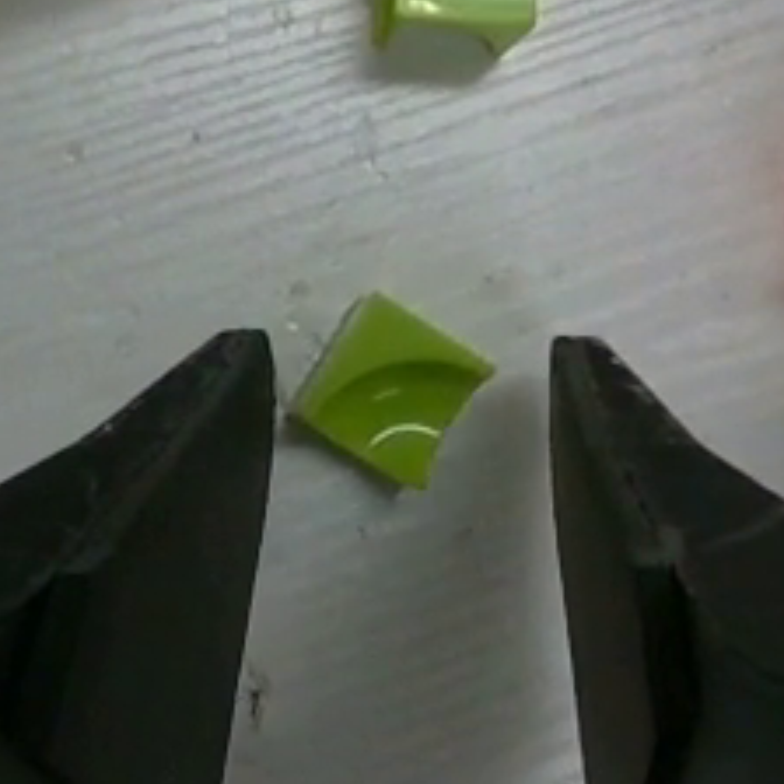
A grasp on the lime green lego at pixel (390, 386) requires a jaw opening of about 15 millimeters.
